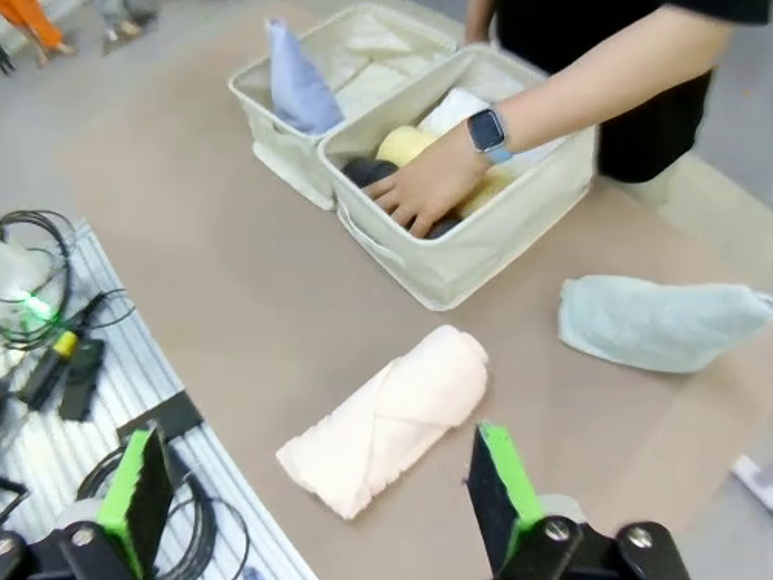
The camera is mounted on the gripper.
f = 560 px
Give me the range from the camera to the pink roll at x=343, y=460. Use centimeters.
around 51.1 cm

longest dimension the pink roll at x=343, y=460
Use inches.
around 8.7 in

